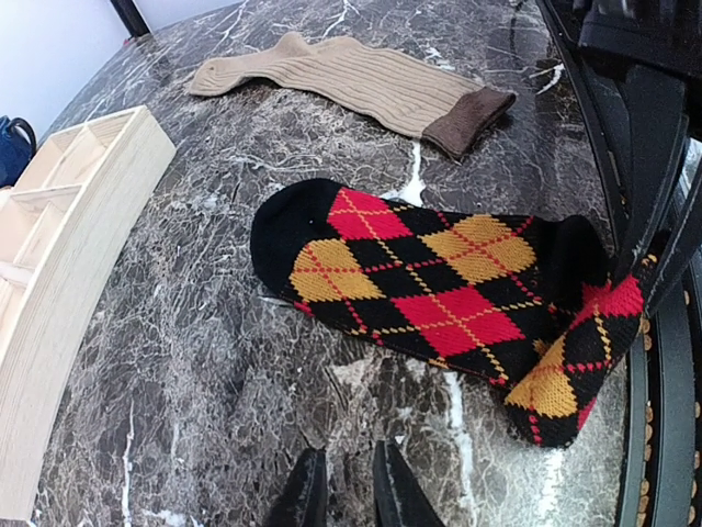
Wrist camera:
(1) From where this photo was taken, how far away is the surface at (406, 44)? Answer in a sentence.
Solution: From the lens, the surface at (406, 44) is about 29.2 cm away.
(2) Estimate the extra distance from the camera to the surface at (267, 169) compared with the surface at (570, 388). Answer in a sentence.
Solution: Relative to the camera, the surface at (267, 169) is deeper than the surface at (570, 388) by 14.3 cm.
(3) Work out how far the surface at (257, 47) is from the camera's viewpoint. Answer in a sentence.
Solution: The surface at (257, 47) is at a depth of 36.0 cm.
